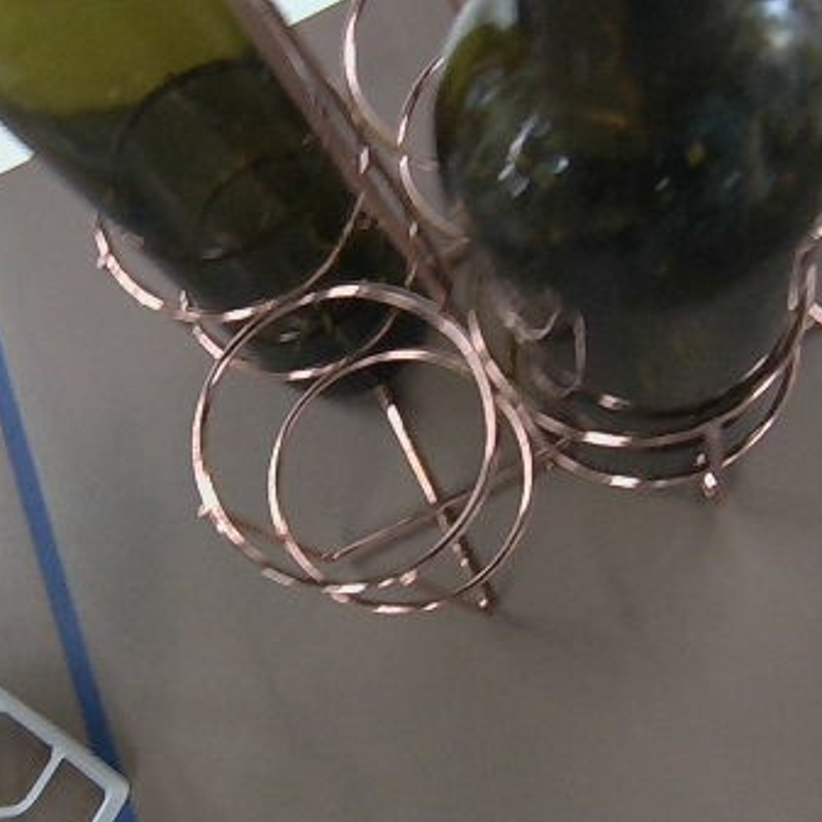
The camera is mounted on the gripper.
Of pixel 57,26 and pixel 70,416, pixel 57,26 is higher.
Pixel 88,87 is 16.8 cm above the table.
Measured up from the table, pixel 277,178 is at 11.8 cm.
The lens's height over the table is 39.3 cm.
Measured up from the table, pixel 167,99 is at 15.8 cm.
